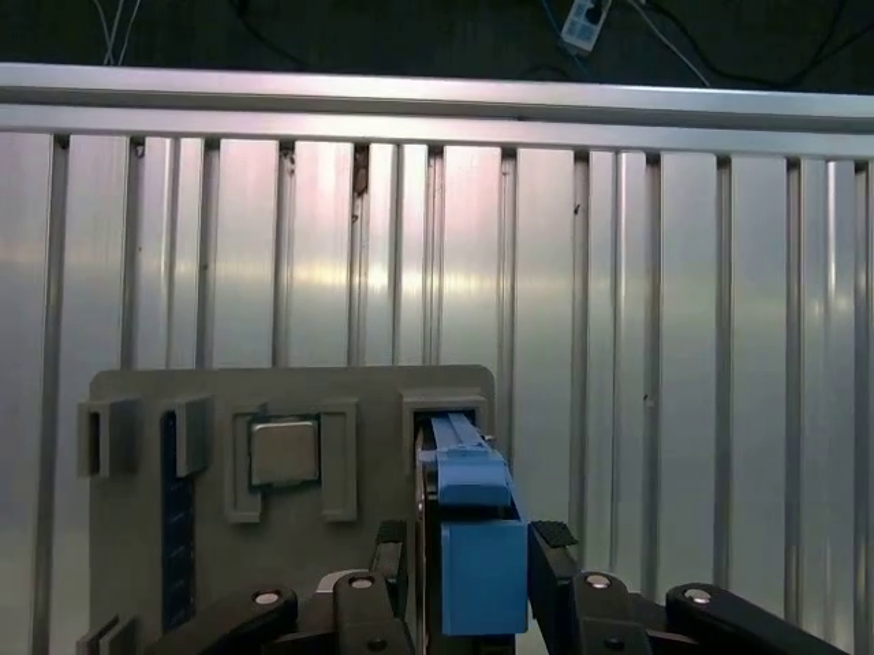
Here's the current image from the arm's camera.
width (the square chip at pixel (284, 453)) - 1.3 in
nearest to cam (the square chip at pixel (284, 453)|the disk at pixel (478, 551)) - The disk
camera-to-fixture at pixel (135, 397) distance - 10.8 in
